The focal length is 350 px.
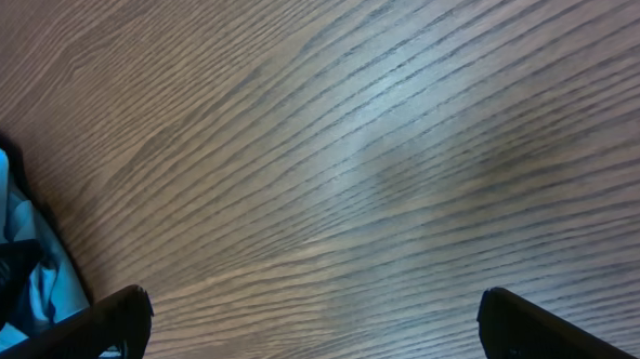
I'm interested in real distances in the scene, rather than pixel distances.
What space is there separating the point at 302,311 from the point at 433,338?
9.1 cm

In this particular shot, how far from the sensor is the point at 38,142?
317 mm

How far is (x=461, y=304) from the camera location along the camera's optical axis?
216 mm

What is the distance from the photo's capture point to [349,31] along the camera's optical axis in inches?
8.16

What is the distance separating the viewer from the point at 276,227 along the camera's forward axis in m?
0.25

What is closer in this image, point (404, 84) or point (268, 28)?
point (404, 84)

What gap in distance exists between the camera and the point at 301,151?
0.23m

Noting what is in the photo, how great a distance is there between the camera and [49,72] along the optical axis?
0.970ft

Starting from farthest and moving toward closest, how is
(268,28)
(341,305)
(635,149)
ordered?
1. (341,305)
2. (268,28)
3. (635,149)

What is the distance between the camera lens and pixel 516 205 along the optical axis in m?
0.20

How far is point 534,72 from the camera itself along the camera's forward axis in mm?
181

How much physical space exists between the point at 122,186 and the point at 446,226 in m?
0.26

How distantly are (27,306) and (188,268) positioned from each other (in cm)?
15.0

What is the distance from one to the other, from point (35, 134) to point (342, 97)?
0.29m

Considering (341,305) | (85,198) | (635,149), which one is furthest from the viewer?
(85,198)

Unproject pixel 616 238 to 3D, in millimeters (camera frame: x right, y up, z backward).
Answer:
(154, -31, -183)

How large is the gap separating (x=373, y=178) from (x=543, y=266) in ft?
0.35

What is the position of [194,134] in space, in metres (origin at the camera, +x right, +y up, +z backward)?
(-0.093, 0.033, -0.258)

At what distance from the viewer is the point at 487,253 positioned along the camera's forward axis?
0.675ft

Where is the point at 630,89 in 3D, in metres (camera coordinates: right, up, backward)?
(0.149, 0.043, -0.169)

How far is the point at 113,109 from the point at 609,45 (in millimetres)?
326

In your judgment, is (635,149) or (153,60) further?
(153,60)

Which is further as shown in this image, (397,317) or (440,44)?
(397,317)
